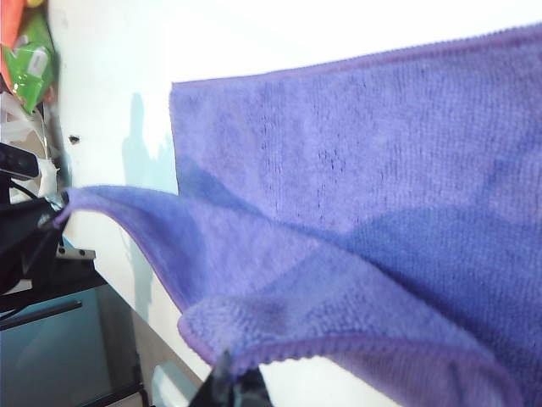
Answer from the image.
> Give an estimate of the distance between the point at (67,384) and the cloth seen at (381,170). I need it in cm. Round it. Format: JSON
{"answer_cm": 386}
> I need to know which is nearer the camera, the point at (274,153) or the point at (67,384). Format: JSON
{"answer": "point at (274,153)"}
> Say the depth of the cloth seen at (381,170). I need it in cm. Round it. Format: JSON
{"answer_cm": 17}
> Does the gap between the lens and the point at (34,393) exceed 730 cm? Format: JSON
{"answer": false}
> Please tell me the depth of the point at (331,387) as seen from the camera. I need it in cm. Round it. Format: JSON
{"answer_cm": 23}
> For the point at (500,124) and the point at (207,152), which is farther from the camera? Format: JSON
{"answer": "point at (207,152)"}
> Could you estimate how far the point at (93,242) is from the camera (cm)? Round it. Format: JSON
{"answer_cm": 66}
